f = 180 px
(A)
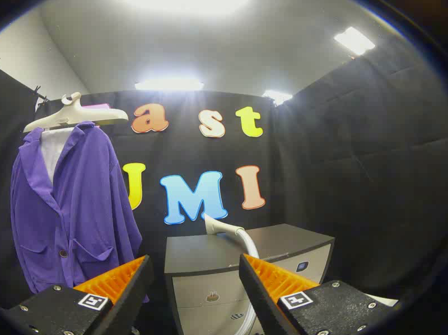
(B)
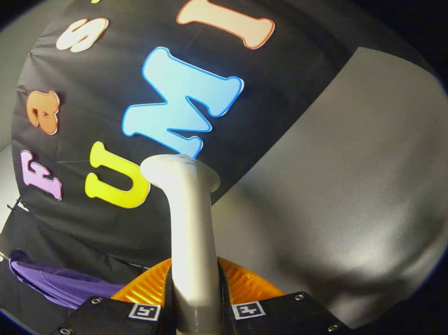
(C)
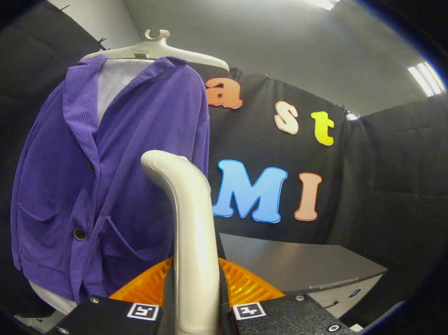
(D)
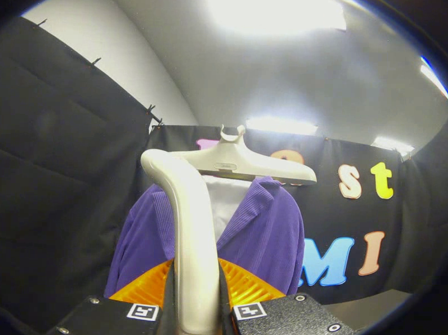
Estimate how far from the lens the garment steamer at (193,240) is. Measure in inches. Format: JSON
{"result_in": 4.4}

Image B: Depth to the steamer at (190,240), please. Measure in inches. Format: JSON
{"result_in": 4.3}

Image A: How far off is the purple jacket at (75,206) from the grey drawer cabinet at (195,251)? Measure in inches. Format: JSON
{"result_in": 14.0}

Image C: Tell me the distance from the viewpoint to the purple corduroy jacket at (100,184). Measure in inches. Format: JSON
{"result_in": 8.4}

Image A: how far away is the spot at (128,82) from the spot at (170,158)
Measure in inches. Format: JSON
{"result_in": 124.4}

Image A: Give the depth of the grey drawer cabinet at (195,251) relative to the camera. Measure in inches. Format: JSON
{"result_in": 18.7}

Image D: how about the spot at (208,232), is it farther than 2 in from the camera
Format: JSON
{"result": true}

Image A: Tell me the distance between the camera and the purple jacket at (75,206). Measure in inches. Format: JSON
{"result_in": 12.2}

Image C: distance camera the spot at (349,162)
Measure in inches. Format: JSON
{"result_in": 38.6}

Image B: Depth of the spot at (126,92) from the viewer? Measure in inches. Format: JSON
{"result_in": 18.8}

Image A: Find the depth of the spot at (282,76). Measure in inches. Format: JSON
{"result_in": 121.3}

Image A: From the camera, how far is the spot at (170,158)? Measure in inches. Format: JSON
{"result_in": 39.3}

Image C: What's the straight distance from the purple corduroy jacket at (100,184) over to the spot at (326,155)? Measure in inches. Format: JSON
{"result_in": 45.8}

